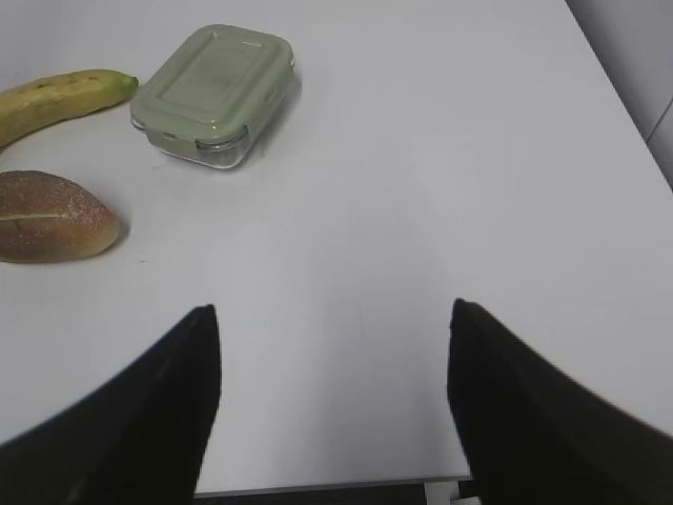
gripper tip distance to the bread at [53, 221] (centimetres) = 31
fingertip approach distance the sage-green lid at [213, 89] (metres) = 0.34
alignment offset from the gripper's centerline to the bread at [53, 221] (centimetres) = 19 left and 7 down
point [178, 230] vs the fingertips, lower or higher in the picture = higher
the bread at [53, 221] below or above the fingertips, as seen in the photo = above
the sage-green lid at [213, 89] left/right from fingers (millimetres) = 92 left
